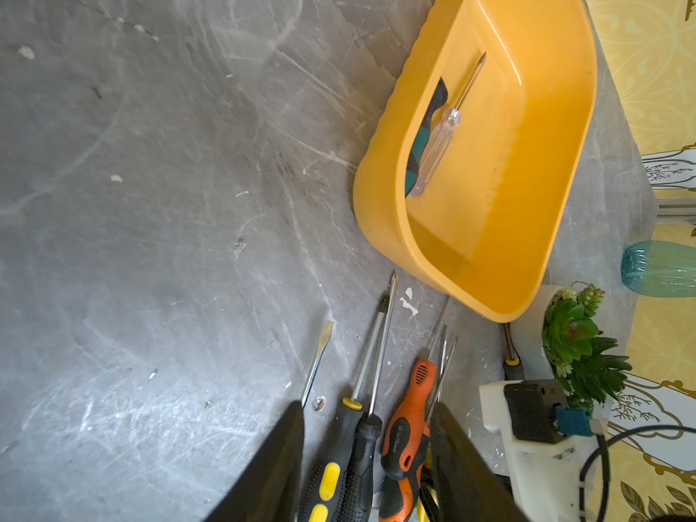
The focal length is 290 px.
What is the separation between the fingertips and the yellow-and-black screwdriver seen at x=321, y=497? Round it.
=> About 13 cm
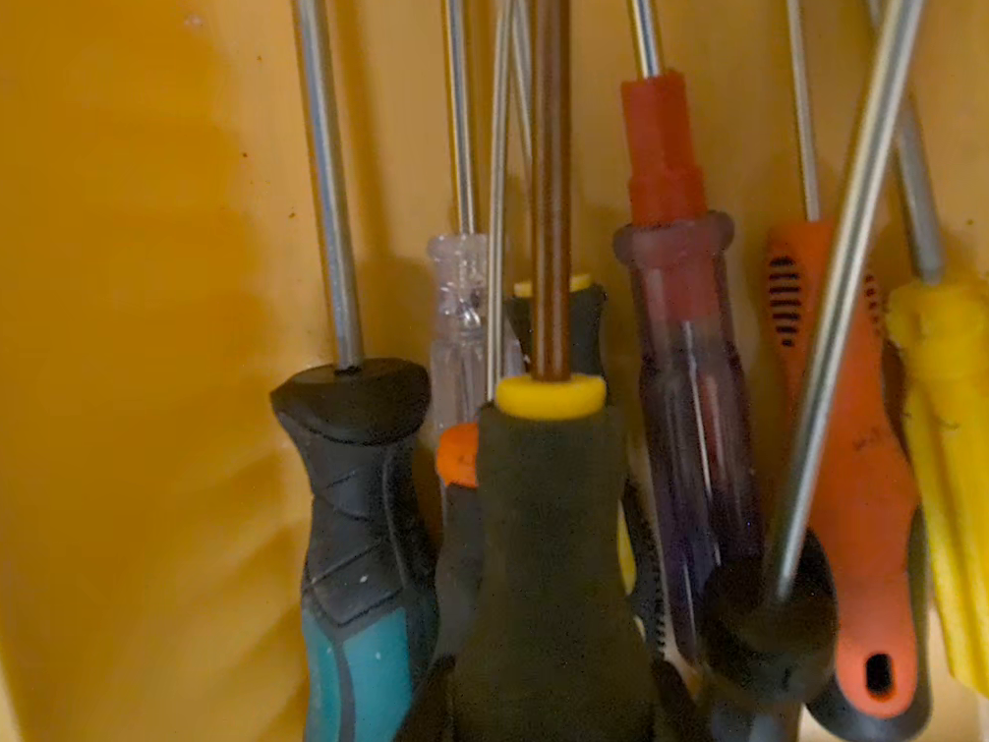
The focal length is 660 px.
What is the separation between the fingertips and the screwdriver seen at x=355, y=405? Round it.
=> About 5 cm
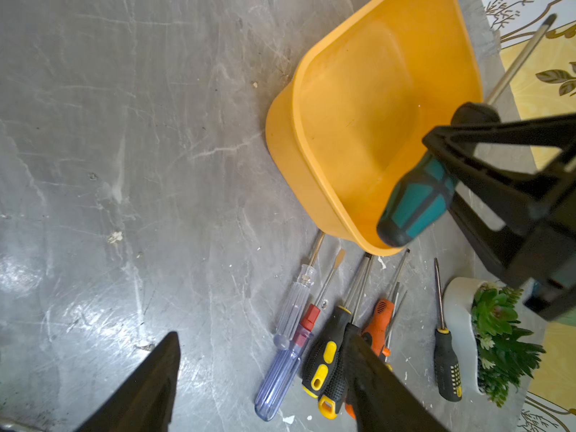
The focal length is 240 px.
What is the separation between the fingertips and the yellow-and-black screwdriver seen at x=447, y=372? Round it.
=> About 40 cm
